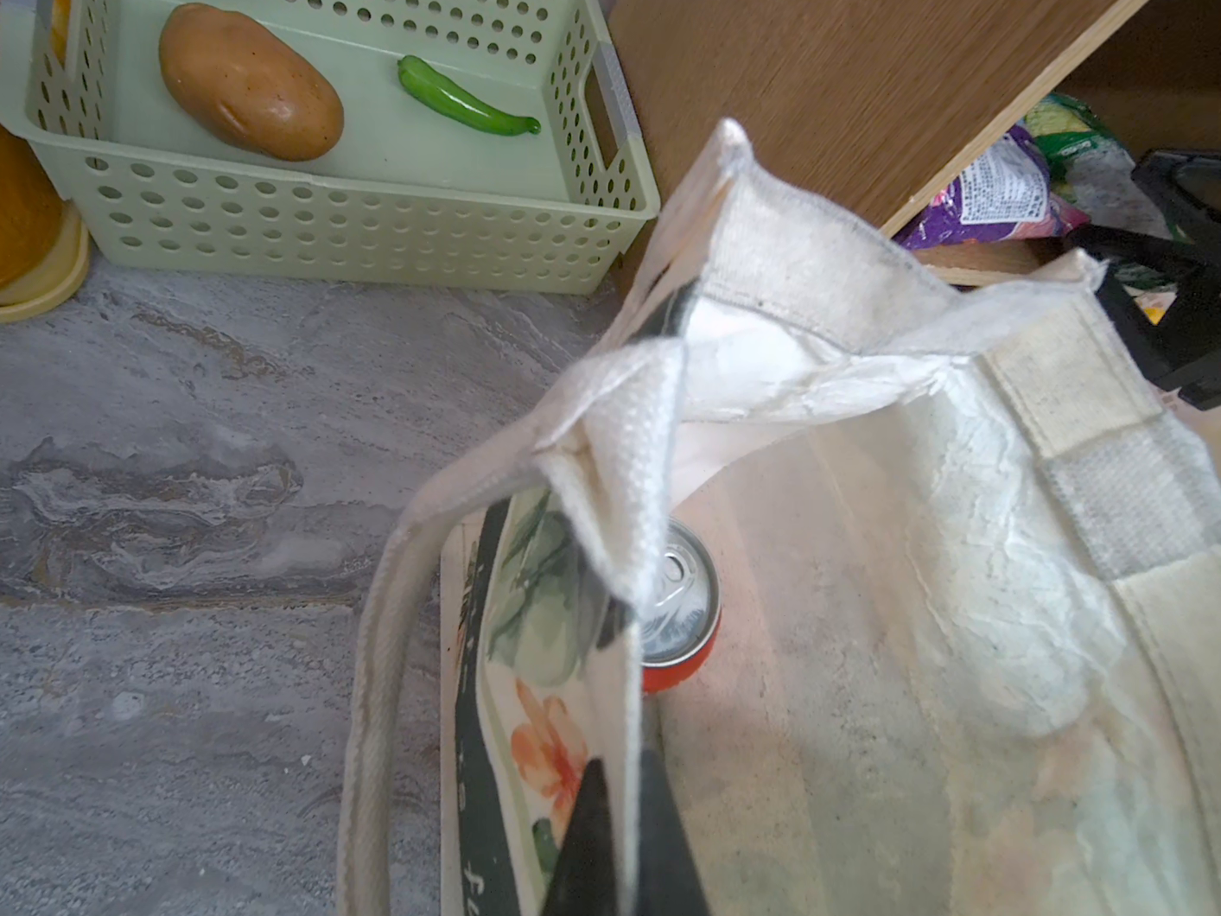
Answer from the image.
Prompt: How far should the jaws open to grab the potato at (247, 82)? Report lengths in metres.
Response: 0.061 m

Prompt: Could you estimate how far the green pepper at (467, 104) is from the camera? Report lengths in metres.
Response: 0.403 m

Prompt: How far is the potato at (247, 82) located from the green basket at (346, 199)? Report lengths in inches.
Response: 3.9 in

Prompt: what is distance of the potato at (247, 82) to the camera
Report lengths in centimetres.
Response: 30.6 cm

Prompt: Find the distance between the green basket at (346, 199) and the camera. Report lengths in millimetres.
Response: 278 mm

